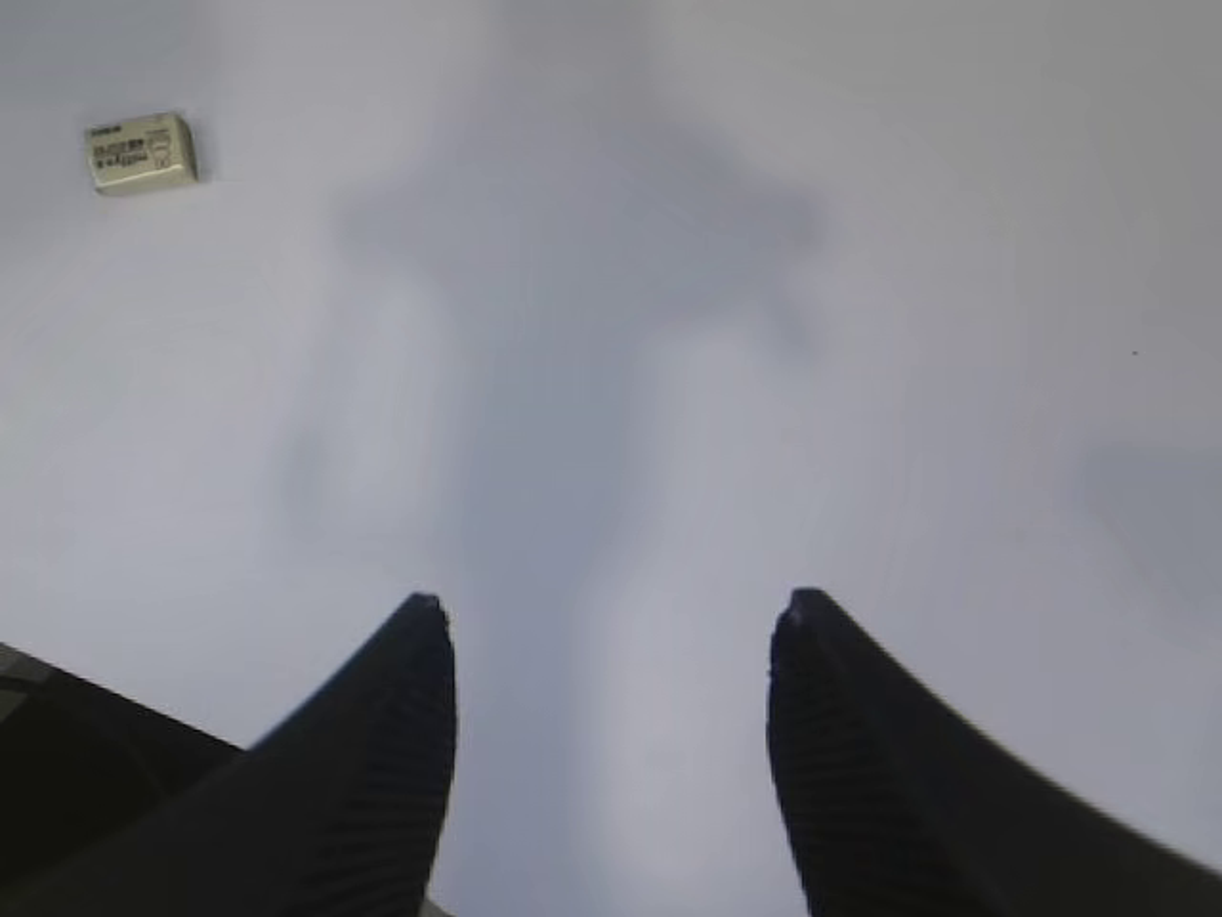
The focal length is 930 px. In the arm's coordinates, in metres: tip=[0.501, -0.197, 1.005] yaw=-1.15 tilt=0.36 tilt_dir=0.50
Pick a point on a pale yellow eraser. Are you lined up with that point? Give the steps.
Pale yellow eraser: at (146, 153)
Spot straight below the gripper: (612, 454)
Error right in the image ≈ -0.159 m
Error up in the image ≈ 0.105 m
Image right, in the arm's axes = (cos(yaw), sin(yaw)) = (cos(-1.15), sin(-1.15)) = (0.408, -0.913)
Image up, in the arm's axes = (-sin(yaw), cos(yaw)) = (0.913, 0.408)
Move = error right × image right + error up × image up = -0.159 × (0.408, -0.913) + 0.105 × (0.913, 0.408) = (0.031, 0.188) m
Target = tip + move = (0.501, -0.197) + (0.031, 0.188) = (0.532, -0.009) m
Length of the move = √(0.031² + 0.188²) = 0.191 m
Lined up (within 0.02 m)? 0.191 ≥ 0.02, so no
